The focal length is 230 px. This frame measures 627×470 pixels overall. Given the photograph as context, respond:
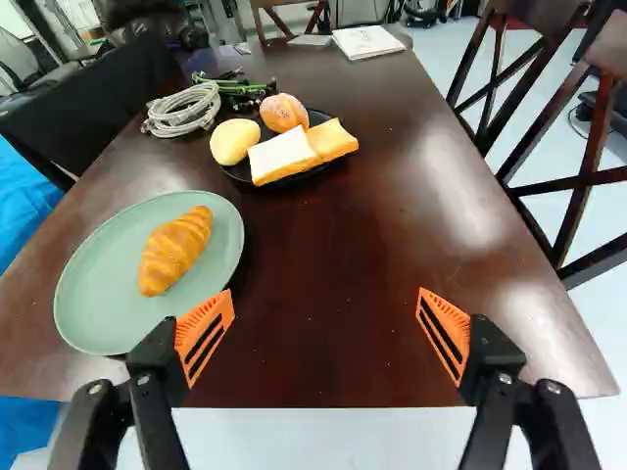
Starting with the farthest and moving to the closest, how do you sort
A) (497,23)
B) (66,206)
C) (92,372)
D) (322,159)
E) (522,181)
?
(522,181)
(497,23)
(66,206)
(322,159)
(92,372)

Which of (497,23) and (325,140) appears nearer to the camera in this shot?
(325,140)

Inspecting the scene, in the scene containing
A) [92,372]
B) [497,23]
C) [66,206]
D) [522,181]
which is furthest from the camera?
[522,181]

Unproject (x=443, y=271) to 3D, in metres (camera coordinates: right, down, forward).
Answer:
(0.146, 0.030, 0.279)

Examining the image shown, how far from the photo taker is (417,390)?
0.21 metres

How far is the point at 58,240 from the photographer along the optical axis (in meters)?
0.38

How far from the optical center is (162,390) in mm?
99

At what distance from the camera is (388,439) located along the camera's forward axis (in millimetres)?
197

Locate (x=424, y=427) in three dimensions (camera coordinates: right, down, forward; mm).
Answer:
(89, 157, 199)

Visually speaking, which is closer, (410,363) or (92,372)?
(410,363)

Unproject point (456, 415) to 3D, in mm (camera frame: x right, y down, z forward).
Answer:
(118, 149, 201)

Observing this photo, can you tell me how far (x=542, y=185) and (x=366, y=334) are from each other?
2.035 feet

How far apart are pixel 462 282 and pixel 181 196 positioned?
43.4cm

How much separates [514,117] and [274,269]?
2.31m

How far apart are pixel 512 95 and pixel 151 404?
90.3 cm

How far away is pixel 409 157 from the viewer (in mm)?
408

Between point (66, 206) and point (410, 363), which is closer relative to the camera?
point (410, 363)

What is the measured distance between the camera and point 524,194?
59.7cm

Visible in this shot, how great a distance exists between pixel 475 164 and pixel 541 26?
49.2 centimetres

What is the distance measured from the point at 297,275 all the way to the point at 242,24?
4166mm

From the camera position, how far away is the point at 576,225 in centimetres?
48.3

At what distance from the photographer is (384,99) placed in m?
0.53

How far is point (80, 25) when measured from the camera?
8.001 ft
